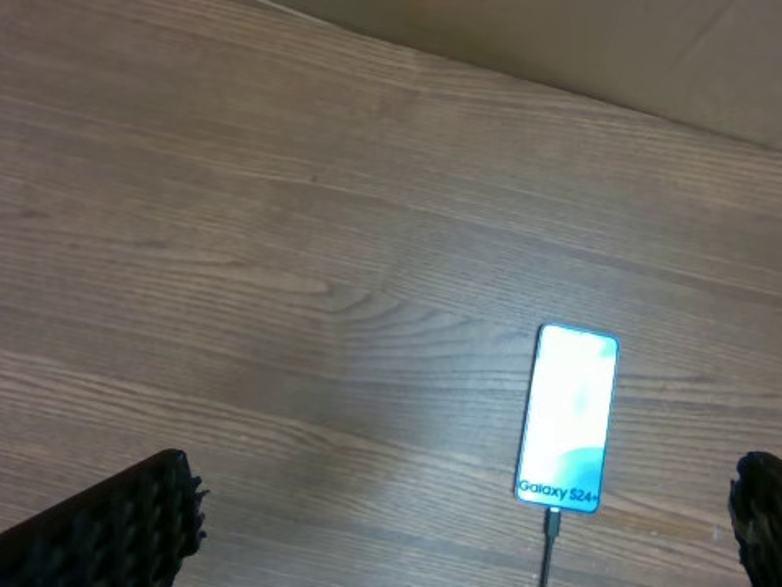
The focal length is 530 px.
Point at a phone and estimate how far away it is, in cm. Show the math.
Pixel: (577, 353)
Edge pixels: (555, 507), (580, 329)
Apparent span = sqrt((580 - 555)^2 + (507 - 329)^2) = 180 px
True span ≈ 15.8 cm
Distance = focal length * true span / apparent span = 530 * 15.8 / 180 = 46.5 cm
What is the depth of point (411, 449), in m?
0.459
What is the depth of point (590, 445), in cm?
47.2
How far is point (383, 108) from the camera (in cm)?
51.7
